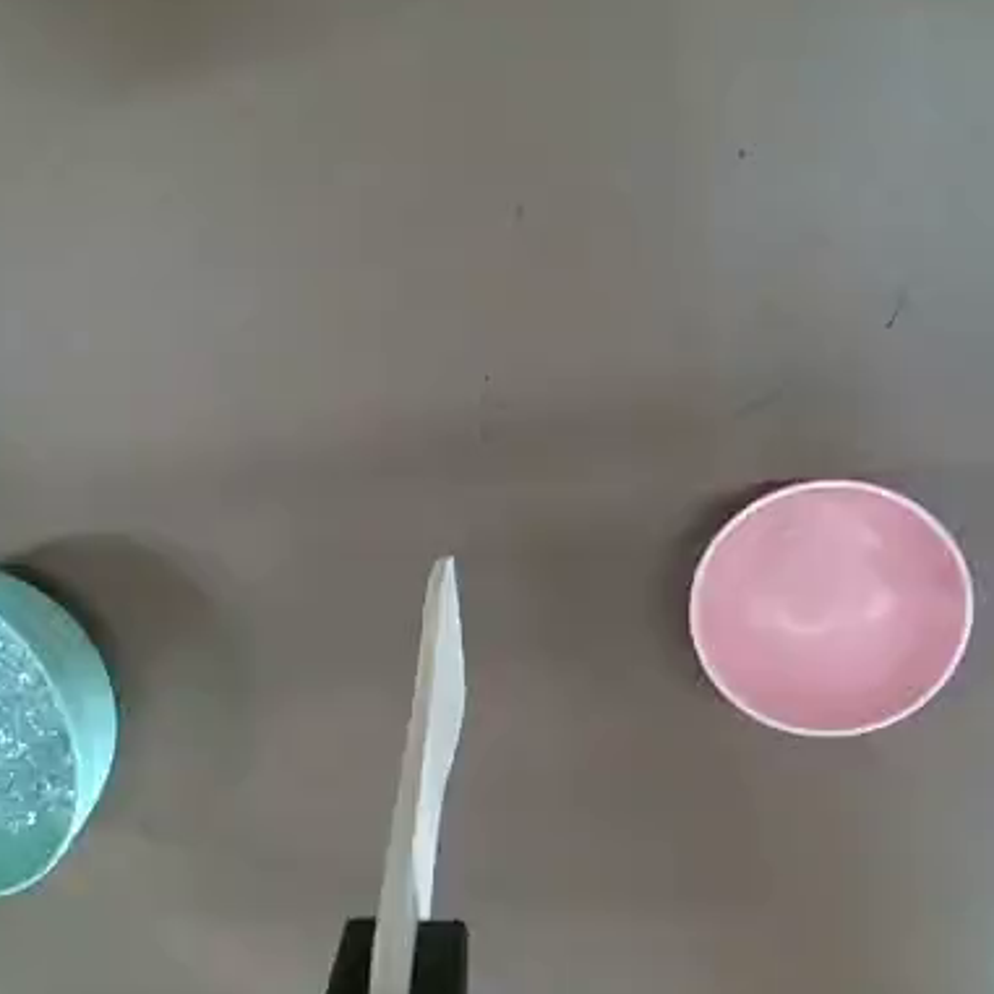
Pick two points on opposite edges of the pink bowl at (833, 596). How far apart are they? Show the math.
Real size ≈ 12.1 cm
Edges: (690, 607), (971, 607)
Size in the image = 971 - 690 = 281 px
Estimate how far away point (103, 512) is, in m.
0.59
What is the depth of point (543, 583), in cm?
53.8
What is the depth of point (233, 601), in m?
0.59
